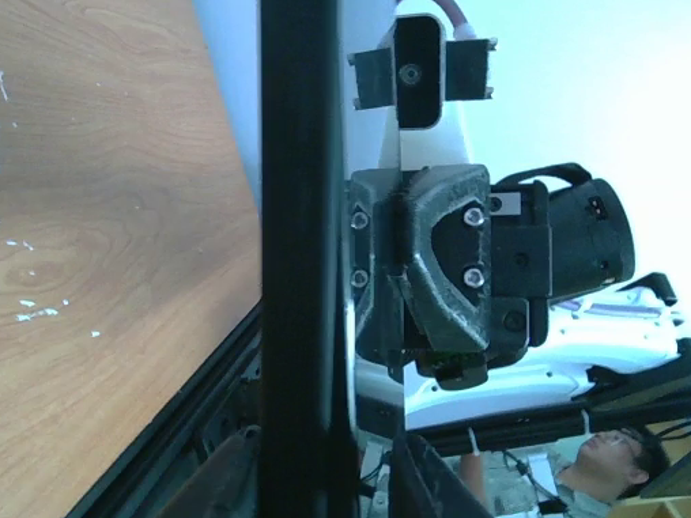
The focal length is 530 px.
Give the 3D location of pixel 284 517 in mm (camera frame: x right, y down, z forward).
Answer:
(-9, 37, 75)

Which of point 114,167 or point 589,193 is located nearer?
point 589,193

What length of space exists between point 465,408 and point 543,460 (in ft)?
1.315

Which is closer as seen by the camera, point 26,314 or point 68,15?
point 26,314

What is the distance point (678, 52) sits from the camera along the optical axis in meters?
0.695

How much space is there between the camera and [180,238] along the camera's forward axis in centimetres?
50.4

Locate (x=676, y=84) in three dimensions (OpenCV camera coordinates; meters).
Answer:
(0.424, -0.223, 0.704)

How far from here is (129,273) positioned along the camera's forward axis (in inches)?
15.93

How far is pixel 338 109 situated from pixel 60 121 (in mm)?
363

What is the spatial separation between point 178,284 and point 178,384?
92 mm

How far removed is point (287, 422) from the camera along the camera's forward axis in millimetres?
75

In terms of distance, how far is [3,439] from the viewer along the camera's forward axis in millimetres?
255

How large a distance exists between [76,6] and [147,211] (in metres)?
0.173

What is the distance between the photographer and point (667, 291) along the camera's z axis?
45.1 cm

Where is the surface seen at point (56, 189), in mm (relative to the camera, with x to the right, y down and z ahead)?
(-192, -46, 344)

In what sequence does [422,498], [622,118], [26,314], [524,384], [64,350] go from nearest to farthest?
[422,498] < [26,314] < [64,350] < [524,384] < [622,118]

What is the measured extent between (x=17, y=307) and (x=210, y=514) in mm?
278

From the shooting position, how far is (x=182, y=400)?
0.434 meters

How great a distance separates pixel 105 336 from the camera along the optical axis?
1.167ft

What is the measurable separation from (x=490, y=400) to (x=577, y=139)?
1.406ft

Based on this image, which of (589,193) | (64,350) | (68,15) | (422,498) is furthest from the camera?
(68,15)

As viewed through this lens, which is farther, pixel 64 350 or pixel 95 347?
pixel 95 347

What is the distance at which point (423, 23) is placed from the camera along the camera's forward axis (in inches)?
7.92
